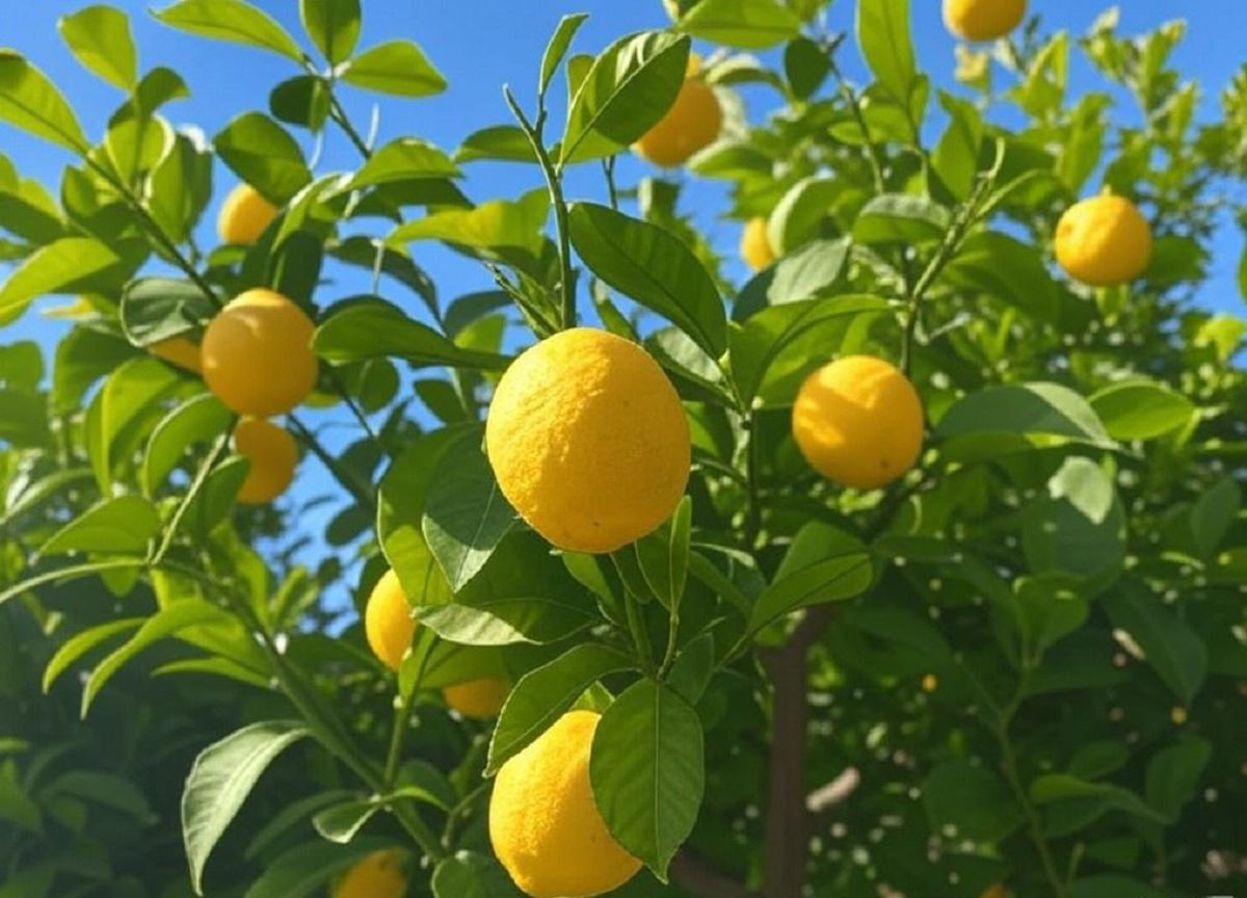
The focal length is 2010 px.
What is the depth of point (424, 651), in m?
0.85
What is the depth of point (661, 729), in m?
0.69
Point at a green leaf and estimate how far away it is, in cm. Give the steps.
Location: (648, 772)
Edge pixels: (646, 680), (659, 877)
Size in pixels = √((659 - 646)² + (877 - 680)²) = 197 px
Physical size ≈ 6.7 cm
Depth = focal length × physical size / size in pixels = 2010 × 6.7 / 197 = 68.4 cm
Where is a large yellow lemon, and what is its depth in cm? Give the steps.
Location: (587, 441)
Edge pixels: (555, 336), (622, 545)
Size in pixels = √((622 - 555)² + (545 - 336)²) = 219 px
Physical size ≈ 7.1 cm
Depth = focal length × physical size / size in pixels = 2010 × 7.1 / 219 = 65.2 cm
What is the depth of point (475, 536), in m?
0.70
